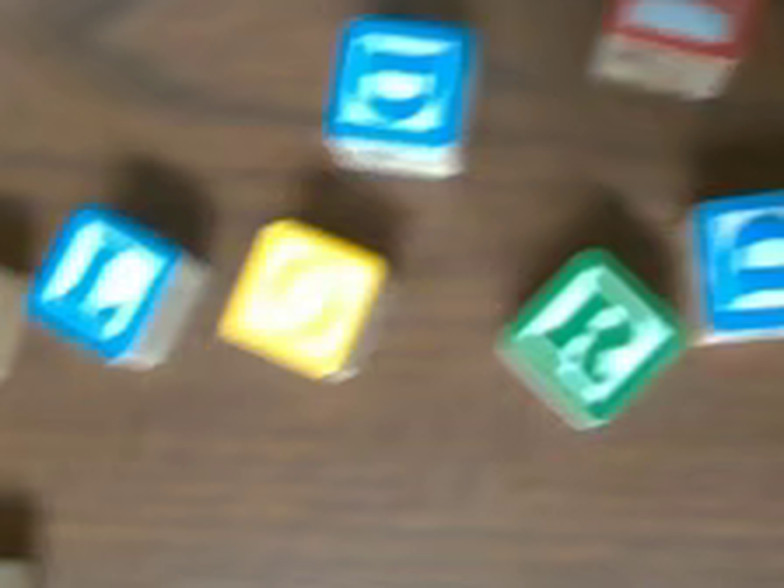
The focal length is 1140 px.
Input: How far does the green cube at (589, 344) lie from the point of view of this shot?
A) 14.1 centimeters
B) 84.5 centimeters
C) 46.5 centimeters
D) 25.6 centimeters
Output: D)
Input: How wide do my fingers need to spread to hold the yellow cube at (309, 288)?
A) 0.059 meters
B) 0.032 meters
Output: B)
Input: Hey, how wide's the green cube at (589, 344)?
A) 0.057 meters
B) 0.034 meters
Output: B)
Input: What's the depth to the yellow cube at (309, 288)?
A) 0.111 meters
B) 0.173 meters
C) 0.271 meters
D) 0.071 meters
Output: C)
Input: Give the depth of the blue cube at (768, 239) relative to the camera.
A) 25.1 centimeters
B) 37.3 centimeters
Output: A)
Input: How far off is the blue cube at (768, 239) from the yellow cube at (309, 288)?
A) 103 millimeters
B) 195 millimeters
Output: A)
